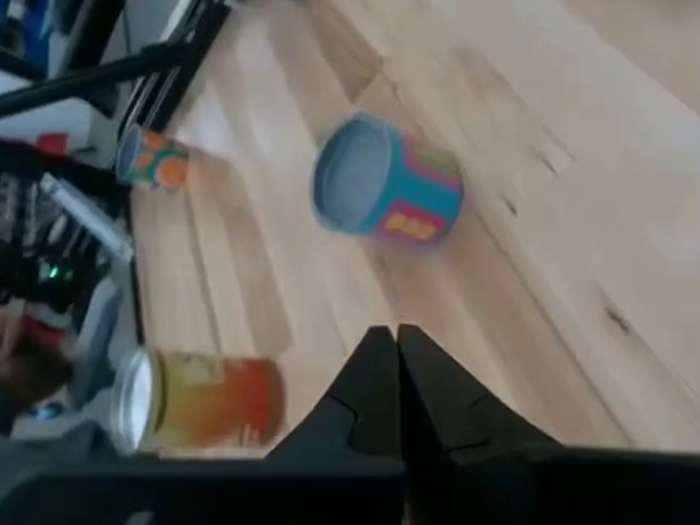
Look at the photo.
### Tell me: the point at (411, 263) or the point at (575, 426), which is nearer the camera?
the point at (575, 426)

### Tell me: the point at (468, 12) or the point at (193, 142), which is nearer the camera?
the point at (468, 12)

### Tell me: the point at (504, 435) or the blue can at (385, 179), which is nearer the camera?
the point at (504, 435)

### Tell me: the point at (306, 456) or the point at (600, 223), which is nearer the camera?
the point at (306, 456)

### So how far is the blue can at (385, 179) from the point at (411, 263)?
2.7 inches

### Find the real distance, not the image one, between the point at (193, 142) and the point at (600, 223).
20.0 inches

